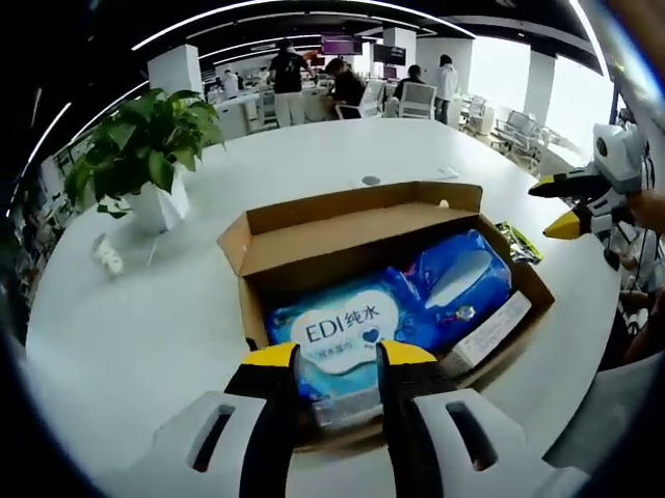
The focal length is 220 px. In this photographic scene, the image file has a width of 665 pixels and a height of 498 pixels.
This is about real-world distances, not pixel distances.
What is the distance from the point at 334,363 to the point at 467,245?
0.619 ft

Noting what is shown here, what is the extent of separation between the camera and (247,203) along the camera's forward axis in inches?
16.65

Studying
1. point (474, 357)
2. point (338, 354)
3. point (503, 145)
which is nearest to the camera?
point (474, 357)

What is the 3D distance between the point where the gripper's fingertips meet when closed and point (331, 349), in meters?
0.083

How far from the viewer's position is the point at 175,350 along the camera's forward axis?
206 millimetres

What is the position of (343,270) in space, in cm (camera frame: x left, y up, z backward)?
(-0.4, -2.4, -22.4)

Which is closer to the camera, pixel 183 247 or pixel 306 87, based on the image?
pixel 183 247

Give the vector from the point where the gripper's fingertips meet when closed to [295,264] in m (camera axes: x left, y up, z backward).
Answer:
(0.038, 0.035, -0.074)

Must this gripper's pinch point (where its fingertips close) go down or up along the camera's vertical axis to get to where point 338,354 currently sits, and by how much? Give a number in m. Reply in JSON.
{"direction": "down", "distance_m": 0.050}

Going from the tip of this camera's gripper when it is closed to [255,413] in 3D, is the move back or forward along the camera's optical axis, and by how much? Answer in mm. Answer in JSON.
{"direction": "back", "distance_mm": 74}

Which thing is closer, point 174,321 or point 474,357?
point 474,357

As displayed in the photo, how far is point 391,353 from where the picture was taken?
0.094 metres

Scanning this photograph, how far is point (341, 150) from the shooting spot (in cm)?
59.7

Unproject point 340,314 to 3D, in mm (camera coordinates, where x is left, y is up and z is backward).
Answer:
(-1, -69, -215)

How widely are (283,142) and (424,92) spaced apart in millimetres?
2690

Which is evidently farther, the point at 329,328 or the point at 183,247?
the point at 183,247

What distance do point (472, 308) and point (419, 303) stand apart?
5.8cm

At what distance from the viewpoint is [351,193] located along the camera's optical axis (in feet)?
1.128

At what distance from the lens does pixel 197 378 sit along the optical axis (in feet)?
0.608

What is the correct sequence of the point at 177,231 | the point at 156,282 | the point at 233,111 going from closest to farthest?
1. the point at 156,282
2. the point at 177,231
3. the point at 233,111

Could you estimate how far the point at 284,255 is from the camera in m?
0.214

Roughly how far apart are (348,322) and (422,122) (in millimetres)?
1044

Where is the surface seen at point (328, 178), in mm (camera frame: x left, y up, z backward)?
(24, 153, -476)

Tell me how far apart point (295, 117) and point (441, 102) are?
7.601 feet

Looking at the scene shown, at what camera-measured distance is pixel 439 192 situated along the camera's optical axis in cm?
32.2

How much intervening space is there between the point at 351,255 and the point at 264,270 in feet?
0.278

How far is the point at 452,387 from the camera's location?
0.062 metres
